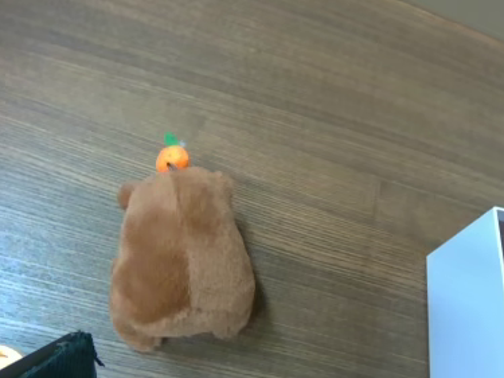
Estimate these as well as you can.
**What is the distance between the camera and the brown plush toy, in m? No need to be exact.**
Around 0.22 metres.

**What gripper opening do I need for the brown plush toy, in m? No need to be exact.**
Around 0.07 metres.

